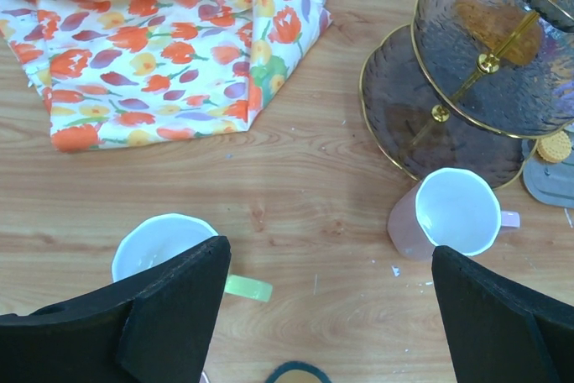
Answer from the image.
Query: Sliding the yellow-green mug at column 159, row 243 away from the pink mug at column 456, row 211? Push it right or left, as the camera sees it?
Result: left
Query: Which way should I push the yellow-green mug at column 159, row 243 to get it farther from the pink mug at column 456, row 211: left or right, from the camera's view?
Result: left
